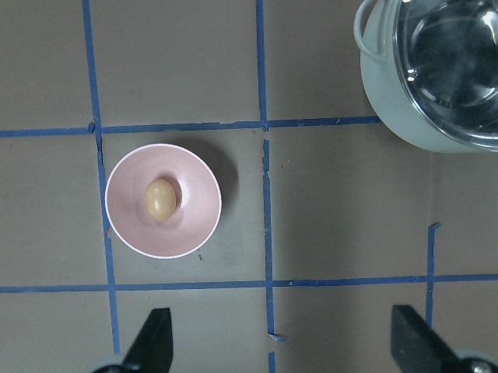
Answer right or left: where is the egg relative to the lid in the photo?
left
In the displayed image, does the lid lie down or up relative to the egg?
up
